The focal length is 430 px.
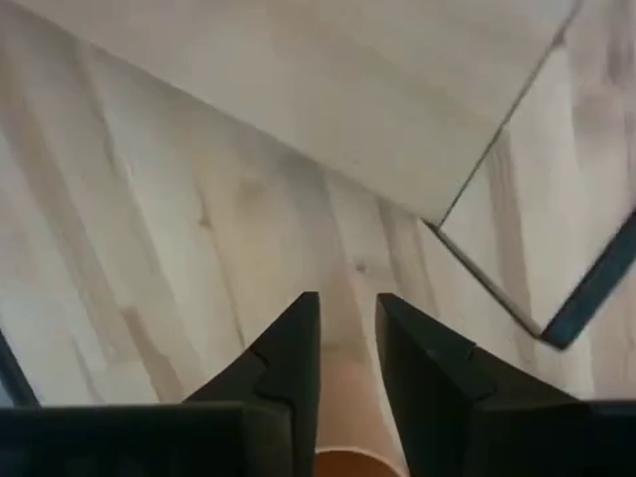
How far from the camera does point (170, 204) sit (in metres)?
0.304

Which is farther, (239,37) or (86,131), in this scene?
(86,131)

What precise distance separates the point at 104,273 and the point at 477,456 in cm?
31.6

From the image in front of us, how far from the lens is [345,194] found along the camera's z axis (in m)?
0.306

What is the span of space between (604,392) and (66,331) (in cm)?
44.2

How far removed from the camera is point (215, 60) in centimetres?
24.1

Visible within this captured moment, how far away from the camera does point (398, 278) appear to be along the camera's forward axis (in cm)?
32.6

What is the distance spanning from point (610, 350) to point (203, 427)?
40.8 cm

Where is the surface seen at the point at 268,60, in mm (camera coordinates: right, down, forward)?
(-28, -100, 241)

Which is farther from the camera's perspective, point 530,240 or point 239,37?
point 530,240

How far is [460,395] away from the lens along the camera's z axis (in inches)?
2.48

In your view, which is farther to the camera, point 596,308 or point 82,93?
point 82,93

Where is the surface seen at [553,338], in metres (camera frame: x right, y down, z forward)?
(0.076, 0.032, 0.139)

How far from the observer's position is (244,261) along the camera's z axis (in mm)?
318

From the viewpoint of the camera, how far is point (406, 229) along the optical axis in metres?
0.315

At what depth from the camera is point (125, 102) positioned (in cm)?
28.3

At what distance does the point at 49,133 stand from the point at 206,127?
105 millimetres
